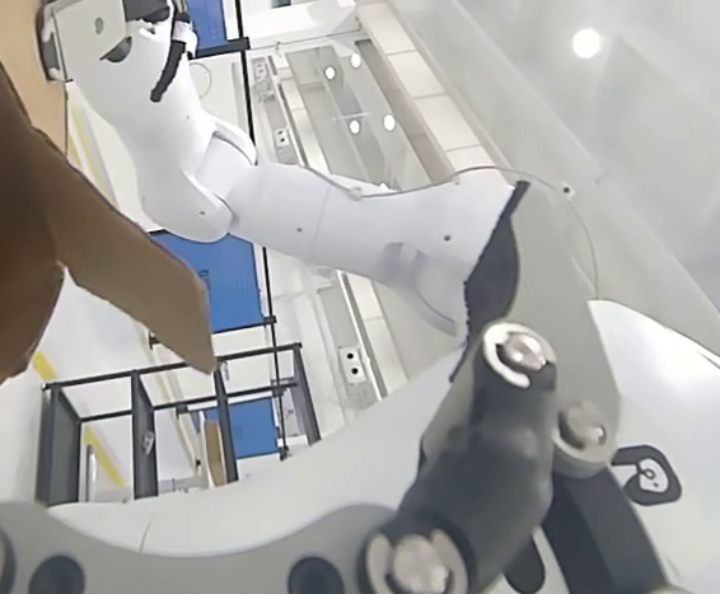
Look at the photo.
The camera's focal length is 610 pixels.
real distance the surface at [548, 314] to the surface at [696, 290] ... 17ft.
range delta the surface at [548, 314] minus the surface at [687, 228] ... -16ft.
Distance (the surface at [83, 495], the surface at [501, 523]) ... 10ft.
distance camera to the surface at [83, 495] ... 9ft.
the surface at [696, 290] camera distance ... 16ft.
